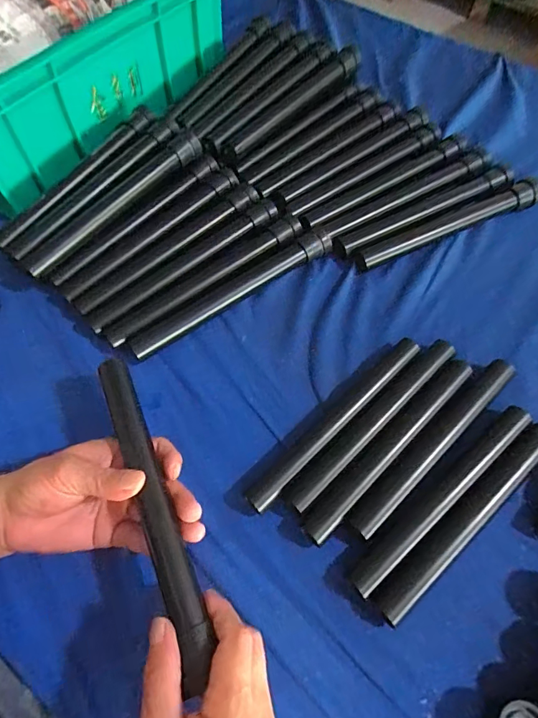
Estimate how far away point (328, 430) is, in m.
0.39
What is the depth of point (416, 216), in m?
0.50
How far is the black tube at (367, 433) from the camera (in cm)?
39.9
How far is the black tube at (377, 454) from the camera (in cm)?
38.9
